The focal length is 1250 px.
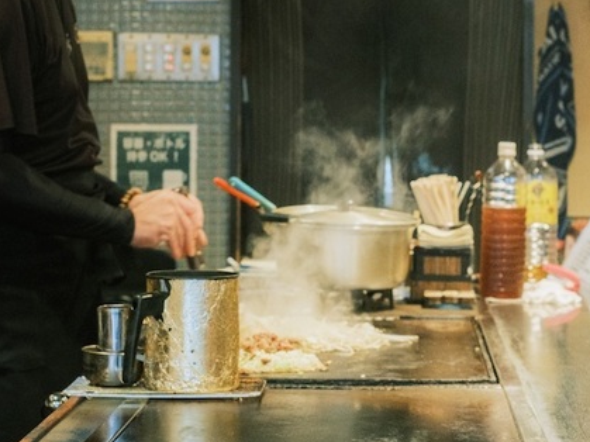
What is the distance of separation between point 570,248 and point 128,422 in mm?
3032

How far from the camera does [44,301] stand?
8.41ft

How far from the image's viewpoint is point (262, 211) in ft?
9.50

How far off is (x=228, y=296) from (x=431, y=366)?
490mm

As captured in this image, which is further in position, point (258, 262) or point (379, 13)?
point (379, 13)

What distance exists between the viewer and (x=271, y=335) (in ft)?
7.85

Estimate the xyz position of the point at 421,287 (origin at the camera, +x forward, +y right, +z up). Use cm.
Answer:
(311, 32, -17)

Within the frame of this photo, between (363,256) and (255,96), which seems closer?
(363,256)

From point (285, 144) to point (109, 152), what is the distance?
2.14 feet

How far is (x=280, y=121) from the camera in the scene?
15.4 feet

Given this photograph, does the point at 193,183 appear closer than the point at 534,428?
No

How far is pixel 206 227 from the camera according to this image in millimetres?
4628

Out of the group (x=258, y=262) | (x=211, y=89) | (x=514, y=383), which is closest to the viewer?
(x=514, y=383)

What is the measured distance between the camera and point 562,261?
449 centimetres

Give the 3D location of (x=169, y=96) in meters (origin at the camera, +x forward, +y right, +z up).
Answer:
(4.63, -0.46, 0.46)

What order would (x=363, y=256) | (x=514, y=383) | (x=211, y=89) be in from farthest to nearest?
(x=211, y=89)
(x=363, y=256)
(x=514, y=383)

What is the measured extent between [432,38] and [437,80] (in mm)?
160

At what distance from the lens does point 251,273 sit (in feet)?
10.7

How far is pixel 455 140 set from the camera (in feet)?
15.4

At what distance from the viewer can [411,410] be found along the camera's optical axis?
189cm

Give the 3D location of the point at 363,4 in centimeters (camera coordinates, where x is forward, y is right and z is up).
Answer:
(468, 26, 82)

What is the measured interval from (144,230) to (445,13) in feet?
8.06

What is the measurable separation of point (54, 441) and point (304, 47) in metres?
3.16
